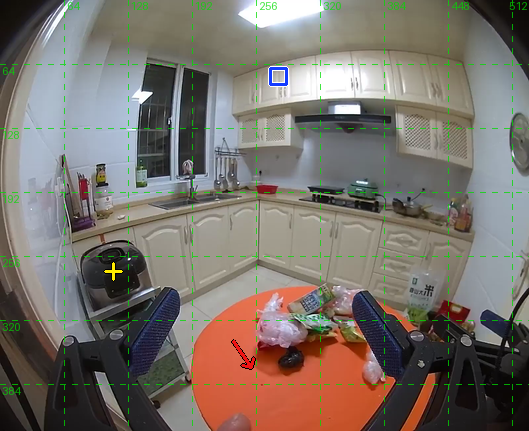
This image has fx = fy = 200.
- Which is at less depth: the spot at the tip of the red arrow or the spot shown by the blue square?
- the spot at the tip of the red arrow
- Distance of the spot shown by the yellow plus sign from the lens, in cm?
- around 55.5 centimeters
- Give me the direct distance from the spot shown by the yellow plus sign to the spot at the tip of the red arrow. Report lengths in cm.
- around 52.8 centimeters
